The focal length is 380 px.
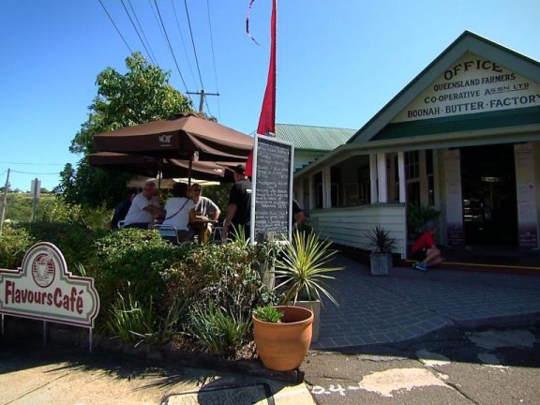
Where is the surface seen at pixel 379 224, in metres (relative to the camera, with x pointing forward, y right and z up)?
(8.39, 2.49, -0.50)

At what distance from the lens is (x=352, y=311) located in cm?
541

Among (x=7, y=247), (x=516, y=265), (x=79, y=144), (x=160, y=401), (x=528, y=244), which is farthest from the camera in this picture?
(x=79, y=144)

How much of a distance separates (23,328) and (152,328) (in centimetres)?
199

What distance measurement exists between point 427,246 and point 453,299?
2.09 meters

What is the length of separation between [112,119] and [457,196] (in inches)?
400

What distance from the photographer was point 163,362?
3.89m

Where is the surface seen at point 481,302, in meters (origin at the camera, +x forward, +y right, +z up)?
(5.59, 3.30, -1.56)

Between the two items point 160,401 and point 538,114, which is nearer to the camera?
point 160,401

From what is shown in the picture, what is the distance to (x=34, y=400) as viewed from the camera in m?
3.32

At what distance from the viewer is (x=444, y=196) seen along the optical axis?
10.1 metres

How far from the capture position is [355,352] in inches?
160

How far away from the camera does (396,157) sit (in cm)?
1169

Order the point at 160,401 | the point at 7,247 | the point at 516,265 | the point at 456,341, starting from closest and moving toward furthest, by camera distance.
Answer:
1. the point at 160,401
2. the point at 456,341
3. the point at 7,247
4. the point at 516,265

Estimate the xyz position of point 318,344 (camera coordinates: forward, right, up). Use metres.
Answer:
(4.23, 0.55, -1.61)

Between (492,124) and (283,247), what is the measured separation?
6.18m

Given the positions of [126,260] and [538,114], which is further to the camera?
[538,114]

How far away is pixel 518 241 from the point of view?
9.26 meters

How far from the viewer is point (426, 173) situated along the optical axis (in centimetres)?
1089

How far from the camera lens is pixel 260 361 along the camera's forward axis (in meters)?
3.59

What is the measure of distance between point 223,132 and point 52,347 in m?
3.70

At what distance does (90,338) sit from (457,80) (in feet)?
28.8

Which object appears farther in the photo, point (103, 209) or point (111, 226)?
point (103, 209)
